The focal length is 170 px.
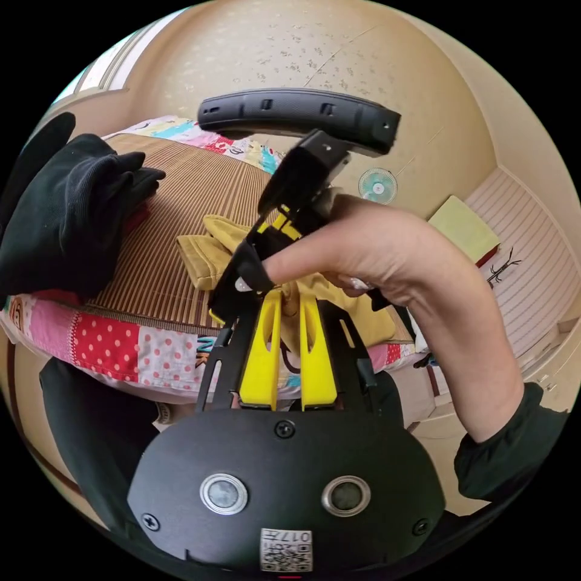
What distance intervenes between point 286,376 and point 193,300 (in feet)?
0.765

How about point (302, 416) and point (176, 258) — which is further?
point (176, 258)

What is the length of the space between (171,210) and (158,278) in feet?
0.760

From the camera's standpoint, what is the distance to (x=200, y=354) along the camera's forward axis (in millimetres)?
243

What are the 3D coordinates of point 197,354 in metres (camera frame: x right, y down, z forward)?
(-0.154, 0.093, 0.240)

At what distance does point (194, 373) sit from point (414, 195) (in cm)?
300.3

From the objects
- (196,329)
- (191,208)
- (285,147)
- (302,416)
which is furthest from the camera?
(285,147)

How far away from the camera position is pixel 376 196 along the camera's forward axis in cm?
159.5

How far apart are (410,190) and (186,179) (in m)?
2.691

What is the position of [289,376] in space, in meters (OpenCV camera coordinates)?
(-0.007, 0.164, 0.330)

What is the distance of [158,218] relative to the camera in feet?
1.025

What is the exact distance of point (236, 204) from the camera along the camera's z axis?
512 mm

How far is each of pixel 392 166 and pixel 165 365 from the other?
2.633 m

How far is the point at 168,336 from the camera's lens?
0.725ft

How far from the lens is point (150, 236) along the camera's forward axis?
279 mm

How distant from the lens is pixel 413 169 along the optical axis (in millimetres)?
1536

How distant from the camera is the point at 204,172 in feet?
1.736

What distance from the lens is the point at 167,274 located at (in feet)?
0.873

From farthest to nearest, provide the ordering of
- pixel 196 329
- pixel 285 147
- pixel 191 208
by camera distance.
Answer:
pixel 285 147
pixel 191 208
pixel 196 329

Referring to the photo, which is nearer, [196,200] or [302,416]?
[302,416]

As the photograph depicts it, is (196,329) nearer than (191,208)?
Yes

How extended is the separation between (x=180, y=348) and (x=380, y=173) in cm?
213.1

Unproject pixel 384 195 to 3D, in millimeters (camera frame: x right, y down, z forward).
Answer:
(1030, -1131, 1552)
